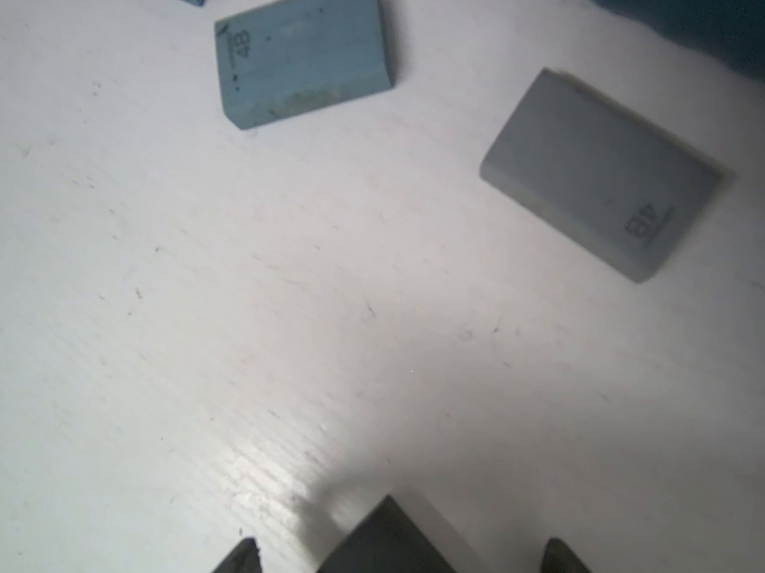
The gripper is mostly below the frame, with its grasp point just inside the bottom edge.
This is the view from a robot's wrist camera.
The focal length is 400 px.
You're trying to reach the grey eraser at (606, 178). Move left or right? Answer: right
distance from fingertips to the blue eraser at (302, 56) (mm)? Answer: 117
What's the approach distance from the fingertips to the grey eraser at (606, 178) (mm)? Answer: 29
